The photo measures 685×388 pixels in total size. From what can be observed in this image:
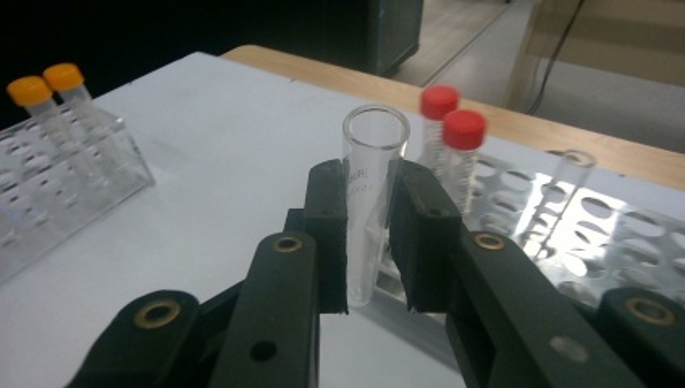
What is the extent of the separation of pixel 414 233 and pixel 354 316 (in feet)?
0.582

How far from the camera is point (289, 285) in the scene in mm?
62

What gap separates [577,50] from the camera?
1.219m

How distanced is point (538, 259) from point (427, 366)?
94 millimetres

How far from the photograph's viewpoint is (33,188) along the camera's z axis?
0.262 meters

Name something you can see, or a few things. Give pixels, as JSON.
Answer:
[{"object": "open glass tube", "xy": [369, 194]}]

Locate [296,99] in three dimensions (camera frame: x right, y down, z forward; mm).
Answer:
(-59, -122, 454)

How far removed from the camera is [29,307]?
250 mm

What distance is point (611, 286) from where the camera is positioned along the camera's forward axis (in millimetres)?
169

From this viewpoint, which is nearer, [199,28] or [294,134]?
[294,134]

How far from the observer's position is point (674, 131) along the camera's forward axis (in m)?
1.518

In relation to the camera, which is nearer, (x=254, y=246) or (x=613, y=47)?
(x=254, y=246)

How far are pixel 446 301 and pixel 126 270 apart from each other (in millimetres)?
271

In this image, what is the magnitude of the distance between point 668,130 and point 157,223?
2.025 meters

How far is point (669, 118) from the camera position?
5.224 ft

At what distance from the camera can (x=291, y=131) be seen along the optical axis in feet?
1.319

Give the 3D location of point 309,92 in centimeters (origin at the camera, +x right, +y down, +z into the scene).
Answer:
(-4.3, -13.3, 46.4)
